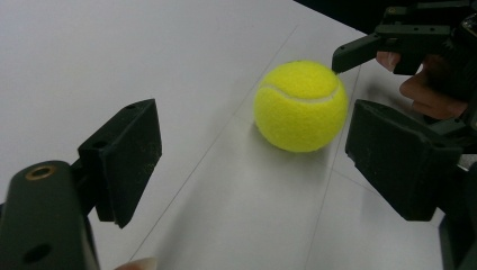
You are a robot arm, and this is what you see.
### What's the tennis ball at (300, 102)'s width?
0.06 meters

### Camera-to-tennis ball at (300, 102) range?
0.15 meters

